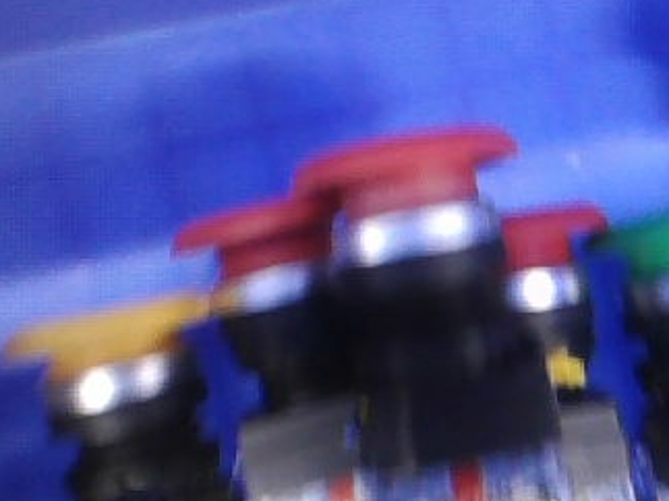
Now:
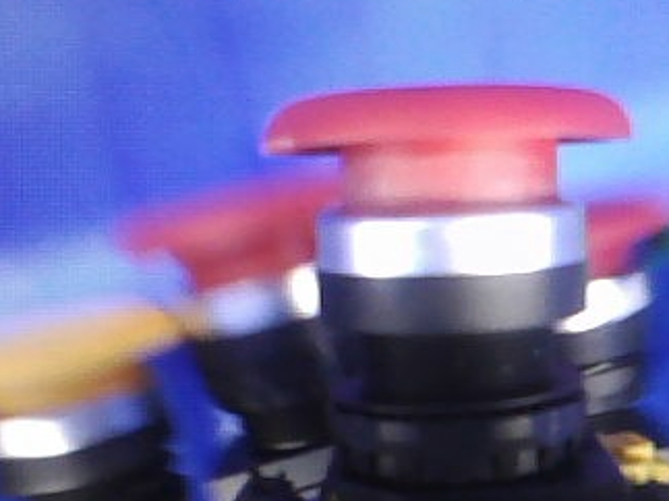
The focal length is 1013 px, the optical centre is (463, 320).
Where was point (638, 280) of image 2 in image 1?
[570, 272]
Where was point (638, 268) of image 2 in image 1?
[569, 262]
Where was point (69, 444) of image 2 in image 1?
[124, 399]
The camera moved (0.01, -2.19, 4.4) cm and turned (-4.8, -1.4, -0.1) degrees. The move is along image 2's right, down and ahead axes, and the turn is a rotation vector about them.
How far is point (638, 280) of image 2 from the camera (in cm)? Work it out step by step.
In image 1: (570, 272)
Lens distortion: small
Corrected for the turn = (570, 272) rotated by (4.8, 1.4, 0.1) degrees = (596, 186)
Disparity in y = 186 − 280 = -94 px
Pixels from centre = 186 − 320 = -134 px
Depth = (focal length × move down − pixels from centre × move ahead) ÷ disparity = (1013 × (-2.19) − (-134) × 4.4) ÷ (-94) = (-2218.47 − (-589.6)) ÷ (-94) = -1628.87 ÷ (-94) = 17.3 cm
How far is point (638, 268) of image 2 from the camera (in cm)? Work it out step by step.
In image 1: (569, 262)
Lens distortion: small
Corrected for the turn = (569, 262) rotated by (4.8, 1.4, 0.1) degrees = (595, 176)
Disparity in y = 176 − 268 = -92 px
Pixels from centre = 176 − 320 = -144 px
Depth = (focal length × move down − pixels from centre × move ahead) ÷ disparity = (1013 × (-2.19) − (-144) × 4.4) ÷ (-92) = (-2218.47 − (-633.6)) ÷ (-92) = -1584.87 ÷ (-92) = 17.2 cm
